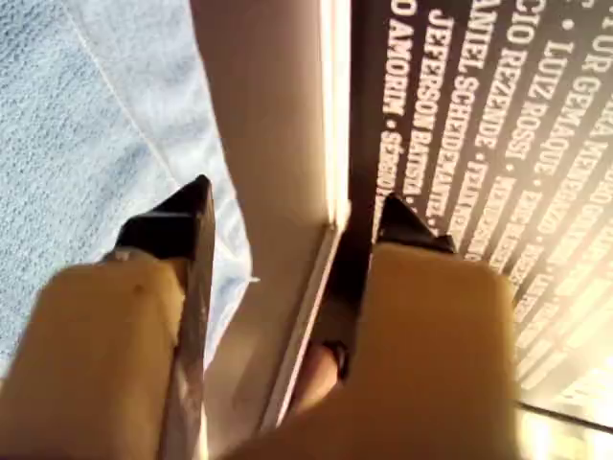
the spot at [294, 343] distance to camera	73.2cm.
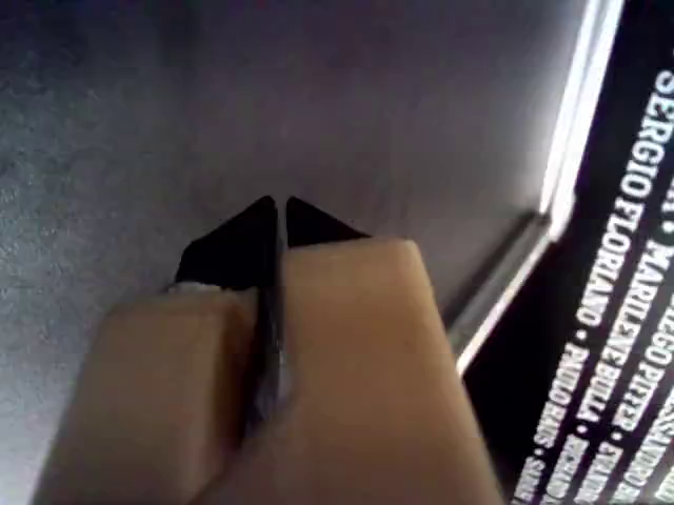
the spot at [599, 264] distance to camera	64.4cm.
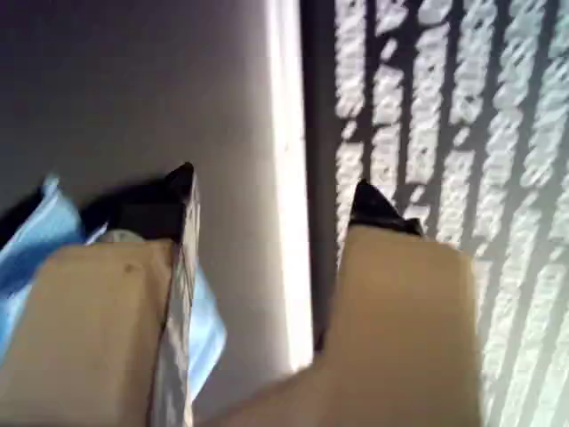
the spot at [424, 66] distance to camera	51.7cm.
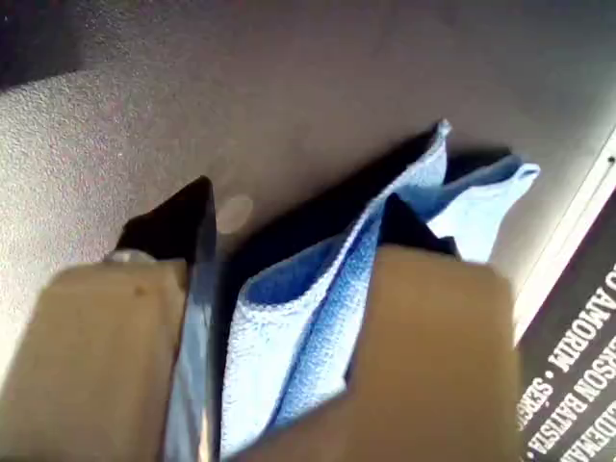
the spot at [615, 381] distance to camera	63.6cm.
